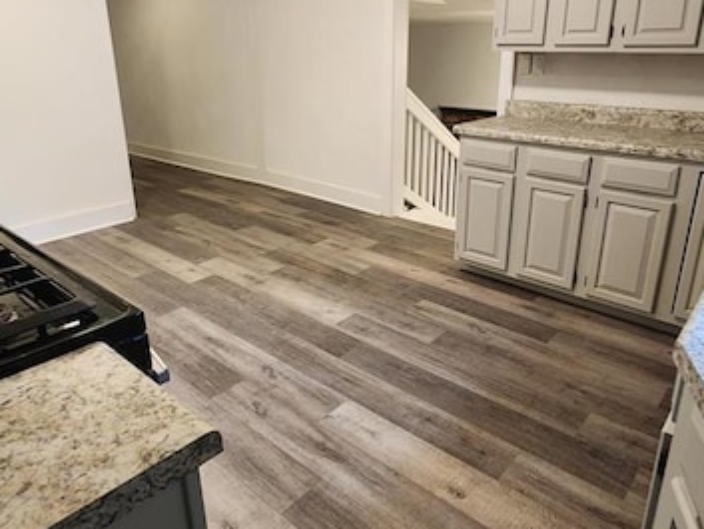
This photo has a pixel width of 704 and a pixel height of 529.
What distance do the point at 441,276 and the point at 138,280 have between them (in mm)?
1843

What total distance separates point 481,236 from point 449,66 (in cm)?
548

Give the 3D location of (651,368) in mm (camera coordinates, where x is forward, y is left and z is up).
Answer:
(2274, -1306, -444)

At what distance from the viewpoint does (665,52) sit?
243 cm

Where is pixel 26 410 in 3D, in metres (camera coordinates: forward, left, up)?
(0.69, 0.41, -0.18)

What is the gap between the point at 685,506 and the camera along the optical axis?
80 cm

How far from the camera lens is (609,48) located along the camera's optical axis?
2.52 meters

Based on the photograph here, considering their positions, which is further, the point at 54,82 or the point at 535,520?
the point at 54,82

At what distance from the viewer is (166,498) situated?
0.66 meters

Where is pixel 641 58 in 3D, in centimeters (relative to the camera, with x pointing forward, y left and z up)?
(269, -154, 110)

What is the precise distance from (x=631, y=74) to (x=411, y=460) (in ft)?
7.61

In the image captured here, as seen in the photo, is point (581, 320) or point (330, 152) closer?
point (581, 320)

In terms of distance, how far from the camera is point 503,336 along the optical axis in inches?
101

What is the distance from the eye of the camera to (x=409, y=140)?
13.7ft

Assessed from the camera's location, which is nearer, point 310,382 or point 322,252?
point 310,382

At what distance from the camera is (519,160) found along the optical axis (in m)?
2.72

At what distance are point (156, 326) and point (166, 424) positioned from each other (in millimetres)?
2181

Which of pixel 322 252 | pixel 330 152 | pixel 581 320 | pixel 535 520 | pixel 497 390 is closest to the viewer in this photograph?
pixel 535 520

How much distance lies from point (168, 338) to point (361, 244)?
1.54 m

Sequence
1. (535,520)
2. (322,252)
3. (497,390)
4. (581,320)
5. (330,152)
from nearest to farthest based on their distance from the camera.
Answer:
(535,520) < (497,390) < (581,320) < (322,252) < (330,152)

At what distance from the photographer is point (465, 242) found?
307cm

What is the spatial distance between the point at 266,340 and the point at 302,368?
12.1 inches

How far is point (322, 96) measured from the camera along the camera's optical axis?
4.35m
